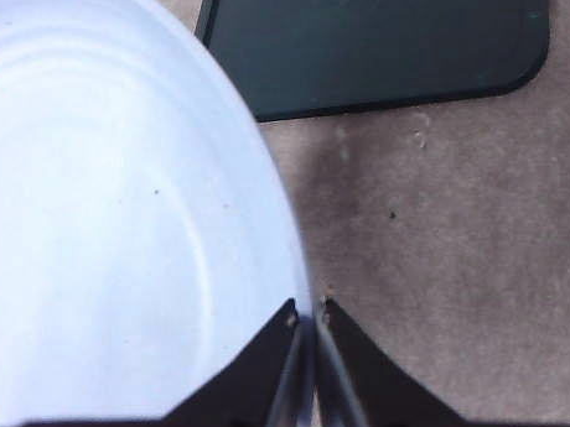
> I need to know which is nearer the camera, the spot at pixel x=248, y=267 or the spot at pixel x=286, y=73.
the spot at pixel x=248, y=267
> Compute the depth of the spot at pixel x=545, y=369 in camera coordinates.
24.5 cm
> If I'm looking through this camera, how far away is the spot at pixel x=269, y=107?
38.5 cm
> Which is the closer of the two, the spot at pixel x=428, y=394 or the spot at pixel x=482, y=113?
the spot at pixel x=428, y=394
> Where along the depth axis is the spot at pixel x=409, y=55, counting from the camera?
33.3 cm
> What's the length of the vector from the spot at pixel x=269, y=107 to the spot at pixel x=248, y=267?
24.7 cm
> Determine the distance from the spot at pixel x=428, y=394 to the spot at pixel x=286, y=73.
32.8 cm
